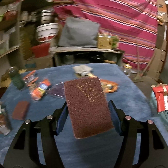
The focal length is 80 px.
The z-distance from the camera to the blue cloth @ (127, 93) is 28.6 centimetres.
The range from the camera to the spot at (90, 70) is 39.1 centimetres.
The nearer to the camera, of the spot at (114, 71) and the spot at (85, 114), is the spot at (85, 114).
